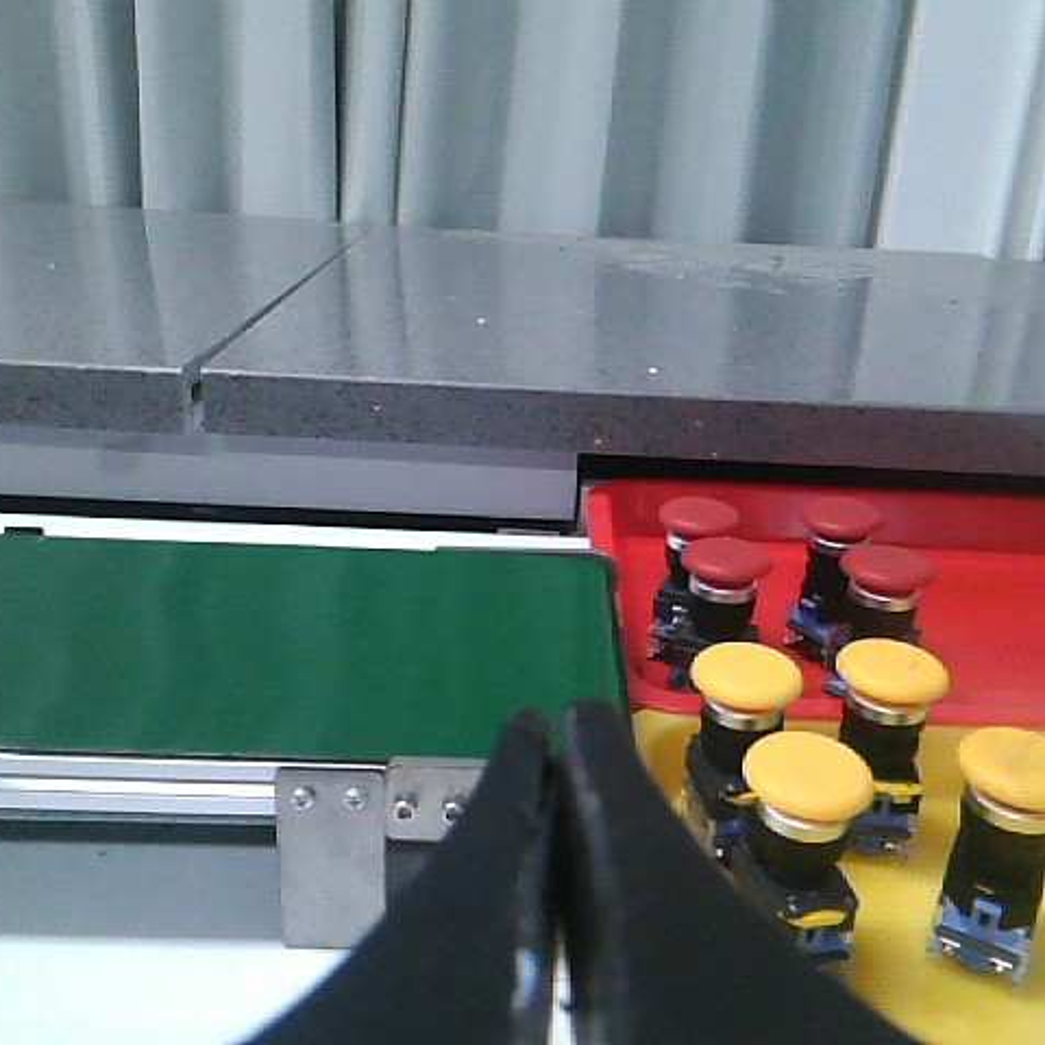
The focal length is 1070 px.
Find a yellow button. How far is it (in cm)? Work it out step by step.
Location: (745, 675)
Edge pixels: (693, 677), (800, 677)
Size in the image = 800 - 693 = 107 px
Real size ~ 3.6 cm
Depth = focal length * real size / size in the image = 1070 * 3.6 / 107 = 36.0 cm
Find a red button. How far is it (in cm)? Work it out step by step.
Location: (721, 560)
Edge pixels: (682, 555), (770, 570)
Size in the image = sqrt((770 - 682)**2 + (570 - 555)**2) = 89 px
Real size ~ 3.7 cm
Depth = focal length * real size / size in the image = 1070 * 3.7 / 89 = 44.5 cm
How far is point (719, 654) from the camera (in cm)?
37.9
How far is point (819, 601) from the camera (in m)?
0.509
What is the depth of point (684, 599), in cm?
49.7
